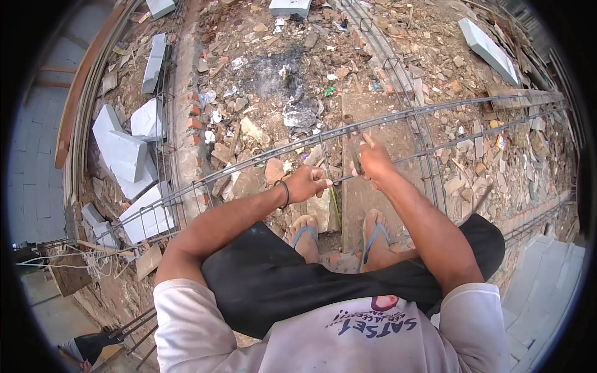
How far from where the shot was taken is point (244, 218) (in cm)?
33.6

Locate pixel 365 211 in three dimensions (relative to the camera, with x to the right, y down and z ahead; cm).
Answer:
(24.4, 7.6, 69.3)

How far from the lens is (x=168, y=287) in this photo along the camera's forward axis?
7.17 inches

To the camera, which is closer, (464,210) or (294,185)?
(294,185)

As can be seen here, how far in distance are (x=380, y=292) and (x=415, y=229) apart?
0.433 ft

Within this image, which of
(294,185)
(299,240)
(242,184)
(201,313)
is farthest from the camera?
(242,184)

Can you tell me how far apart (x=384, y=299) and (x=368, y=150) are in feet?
0.980

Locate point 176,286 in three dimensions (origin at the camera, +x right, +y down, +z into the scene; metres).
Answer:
(-0.161, 0.122, 0.185)

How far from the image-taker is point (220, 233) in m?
0.290

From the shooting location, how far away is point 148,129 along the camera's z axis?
65.2cm

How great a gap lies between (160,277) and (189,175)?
0.580 meters

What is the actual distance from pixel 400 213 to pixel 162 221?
0.937 meters

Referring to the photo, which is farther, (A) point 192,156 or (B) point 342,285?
(A) point 192,156

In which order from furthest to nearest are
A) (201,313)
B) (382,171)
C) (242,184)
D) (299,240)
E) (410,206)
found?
(242,184), (299,240), (382,171), (410,206), (201,313)

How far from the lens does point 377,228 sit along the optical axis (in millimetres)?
625

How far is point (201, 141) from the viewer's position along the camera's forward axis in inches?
29.02

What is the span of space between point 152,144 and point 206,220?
2.799 feet

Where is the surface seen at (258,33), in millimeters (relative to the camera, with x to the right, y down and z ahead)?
(-221, -824, 720)

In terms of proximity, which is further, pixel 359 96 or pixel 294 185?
pixel 359 96

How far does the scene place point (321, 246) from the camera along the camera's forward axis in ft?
2.502

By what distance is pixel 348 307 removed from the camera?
25.8 centimetres

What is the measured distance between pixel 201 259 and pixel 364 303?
0.275 m

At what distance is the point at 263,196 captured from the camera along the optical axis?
371 mm
